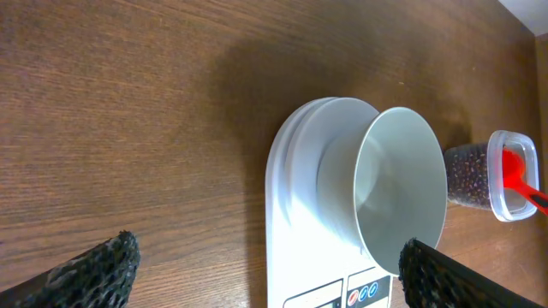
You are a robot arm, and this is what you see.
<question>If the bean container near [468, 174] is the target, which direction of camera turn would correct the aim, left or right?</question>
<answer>Right.</answer>
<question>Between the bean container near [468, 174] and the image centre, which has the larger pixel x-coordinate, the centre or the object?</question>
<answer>The object.</answer>
